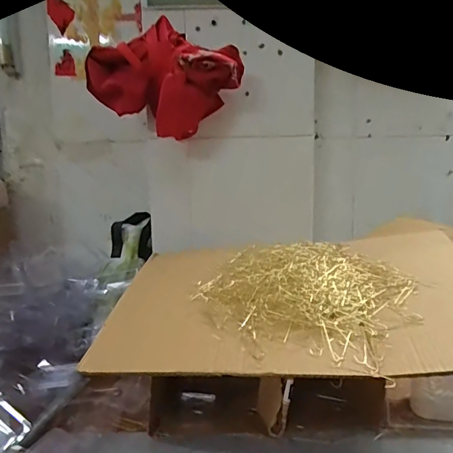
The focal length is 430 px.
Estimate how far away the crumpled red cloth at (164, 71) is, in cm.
76.6
